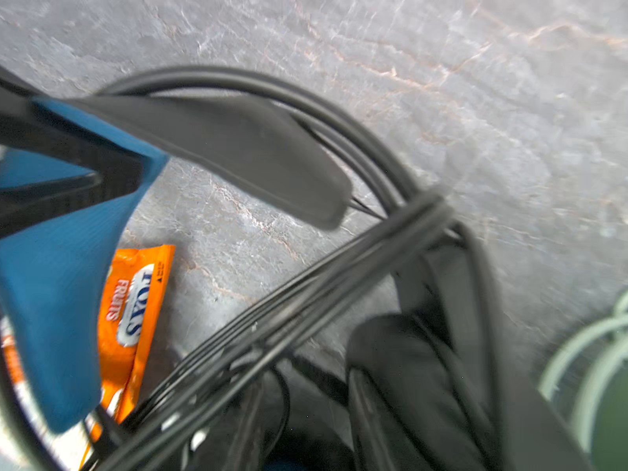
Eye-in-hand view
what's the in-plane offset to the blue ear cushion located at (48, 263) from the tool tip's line The move is 3.9 in to the left and 1.2 in up.
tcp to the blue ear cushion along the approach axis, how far About 1.0 in.
